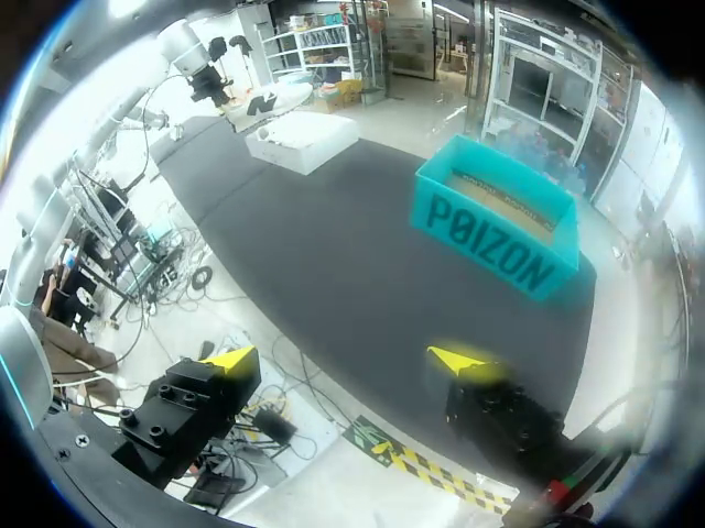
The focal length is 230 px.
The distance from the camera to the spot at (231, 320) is 1.3 metres.
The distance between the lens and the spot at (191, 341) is 1.3 metres.
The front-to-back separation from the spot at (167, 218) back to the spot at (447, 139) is 0.3 metres.
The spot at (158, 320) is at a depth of 1.4 metres.
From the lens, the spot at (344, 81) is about 2.6 metres away.
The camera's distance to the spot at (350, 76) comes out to 2.7 metres.
